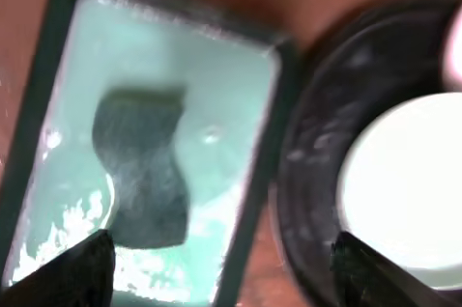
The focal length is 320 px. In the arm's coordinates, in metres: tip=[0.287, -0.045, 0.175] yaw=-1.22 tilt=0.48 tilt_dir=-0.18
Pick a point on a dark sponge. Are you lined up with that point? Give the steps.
Dark sponge: pixel (142, 169)
Going straight down, the gripper lands at: (168, 167)
Gap right in the image ≈ -0.022 m
Gap up in the image ≈ -0.001 m
Image right, in the arm's axes = (cos(yaw), sin(yaw)) = (cos(-1.22), sin(-1.22)) = (0.344, -0.939)
Image up, in the arm's axes = (-sin(yaw), cos(yaw)) = (0.939, 0.344)
Move = gap right * image right + gap up * image up = -0.022 * (0.344, -0.939) + (-0.001) * (0.939, 0.344) = (-0.009, 0.020) m
New position = tip + move = (0.287, -0.045) + (-0.009, 0.020) = (0.278, -0.025) m
Length of the move = sqrt((-0.009)^2 + 0.020^2) = 0.022 m
Lined up (within 0.02 m)? 0.022 >= 0.02, so no
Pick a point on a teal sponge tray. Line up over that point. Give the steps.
Teal sponge tray: pixel (68, 78)
Going straight down, the gripper lands at: (168, 167)
Gap right in the image ≈ -0.078 m
Gap up in the image ≈ 0.071 m
Image right, in the arm's axes = (cos(yaw), sin(yaw)) = (cos(-1.22), sin(-1.22)) = (0.344, -0.939)
Image up, in the arm's axes = (-sin(yaw), cos(yaw)) = (0.939, 0.344)
Move = gap right * image right + gap up * image up = -0.078 * (0.344, -0.939) + 0.071 * (0.939, 0.344) = (0.040, 0.098) m
New position = tip + move = (0.287, -0.045) + (0.040, 0.098) = (0.327, 0.053) m
Length of the move = sqrt(0.040^2 + 0.098^2) = 0.106 m
Lined up before moving (within 0.02 m)? 0.106 >= 0.02, so no
